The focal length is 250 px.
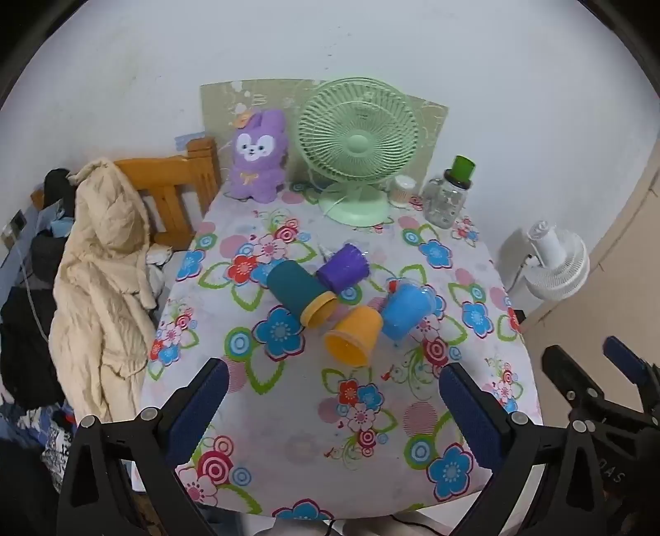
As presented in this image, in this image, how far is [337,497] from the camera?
0.251 meters

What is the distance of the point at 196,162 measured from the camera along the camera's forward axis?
1.707 feet

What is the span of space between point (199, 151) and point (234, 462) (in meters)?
0.649

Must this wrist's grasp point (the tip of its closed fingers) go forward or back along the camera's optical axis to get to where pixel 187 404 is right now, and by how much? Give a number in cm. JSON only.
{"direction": "back", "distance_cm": 5.8}

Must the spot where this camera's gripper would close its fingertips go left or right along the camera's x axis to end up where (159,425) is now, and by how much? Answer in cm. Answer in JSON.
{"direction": "left", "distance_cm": 5.6}

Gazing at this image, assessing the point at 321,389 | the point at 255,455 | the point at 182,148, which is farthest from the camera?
the point at 182,148

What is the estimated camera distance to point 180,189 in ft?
2.019

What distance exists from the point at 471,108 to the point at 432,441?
727 millimetres

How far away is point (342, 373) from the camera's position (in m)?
0.363

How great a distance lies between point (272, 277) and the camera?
399 millimetres

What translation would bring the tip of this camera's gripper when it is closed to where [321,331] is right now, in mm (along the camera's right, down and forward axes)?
(-16, 36, 270)

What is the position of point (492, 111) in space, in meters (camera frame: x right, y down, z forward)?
(0.419, -0.459, 0.441)

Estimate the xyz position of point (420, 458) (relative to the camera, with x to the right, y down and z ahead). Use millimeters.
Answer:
(129, 249, 291)

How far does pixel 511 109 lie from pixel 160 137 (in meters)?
0.952

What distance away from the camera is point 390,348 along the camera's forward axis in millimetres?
395

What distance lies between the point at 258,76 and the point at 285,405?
65.5cm

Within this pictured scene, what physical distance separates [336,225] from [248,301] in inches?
10.34

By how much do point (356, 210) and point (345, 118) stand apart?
0.249 meters

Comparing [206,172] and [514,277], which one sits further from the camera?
[514,277]

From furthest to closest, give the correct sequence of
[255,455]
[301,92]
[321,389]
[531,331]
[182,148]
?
[531,331] → [182,148] → [301,92] → [321,389] → [255,455]

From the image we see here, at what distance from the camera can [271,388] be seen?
337 mm

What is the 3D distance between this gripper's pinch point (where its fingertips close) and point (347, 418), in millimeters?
245

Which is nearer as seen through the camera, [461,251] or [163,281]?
[461,251]

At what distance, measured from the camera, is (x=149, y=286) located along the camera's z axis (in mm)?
539

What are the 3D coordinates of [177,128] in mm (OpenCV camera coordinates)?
(-404, -417, 475)

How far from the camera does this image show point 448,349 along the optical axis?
40.1cm
